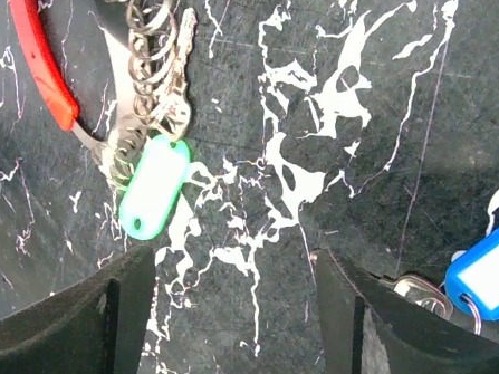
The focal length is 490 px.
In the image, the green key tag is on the left.
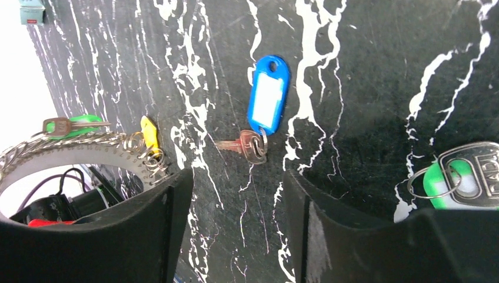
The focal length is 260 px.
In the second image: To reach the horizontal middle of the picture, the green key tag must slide right.
